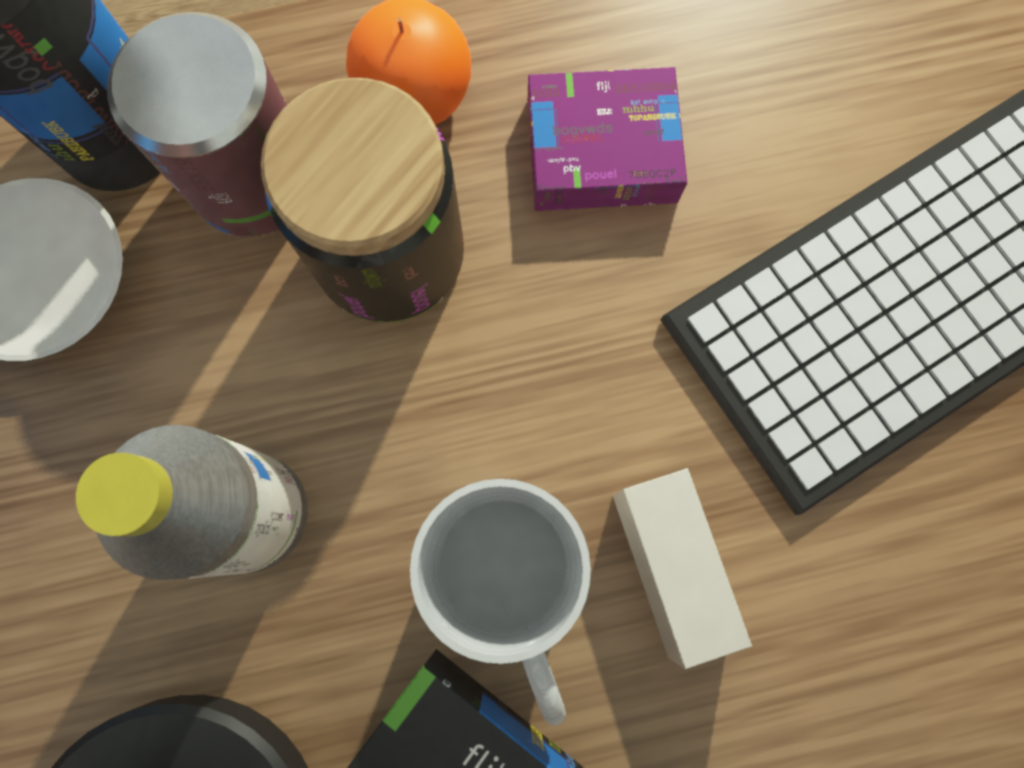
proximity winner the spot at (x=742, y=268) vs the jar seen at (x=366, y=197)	jar seen at (x=366, y=197)
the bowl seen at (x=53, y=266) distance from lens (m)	0.486
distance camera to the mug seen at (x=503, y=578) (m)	0.453
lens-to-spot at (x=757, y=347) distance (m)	0.464
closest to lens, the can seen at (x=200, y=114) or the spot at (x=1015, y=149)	can seen at (x=200, y=114)
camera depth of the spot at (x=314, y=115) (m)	0.378
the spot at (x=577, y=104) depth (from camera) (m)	0.478
